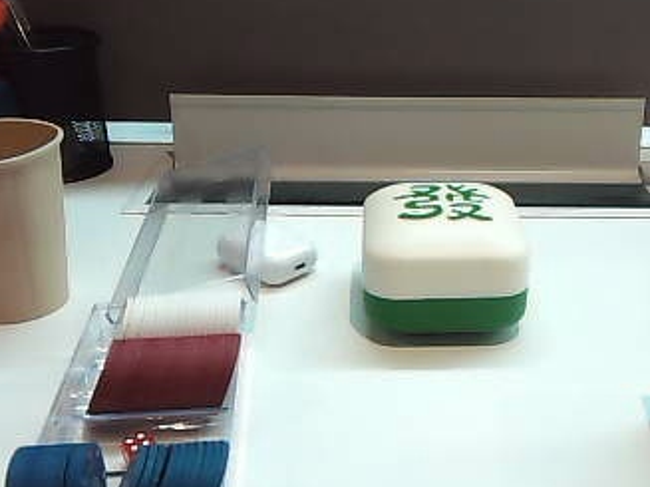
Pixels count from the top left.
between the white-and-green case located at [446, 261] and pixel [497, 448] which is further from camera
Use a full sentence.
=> Between the white-and-green case located at [446, 261] and pixel [497, 448], the more distant from the lens is the white-and-green case located at [446, 261].
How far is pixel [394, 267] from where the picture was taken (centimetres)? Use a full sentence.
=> From the viewpoint of this photo, pixel [394, 267] is 45 centimeters away.
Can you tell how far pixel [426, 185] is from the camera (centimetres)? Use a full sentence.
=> Pixel [426, 185] lies at roughly 51 centimeters from the camera.
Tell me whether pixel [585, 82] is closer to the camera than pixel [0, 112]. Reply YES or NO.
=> NO.
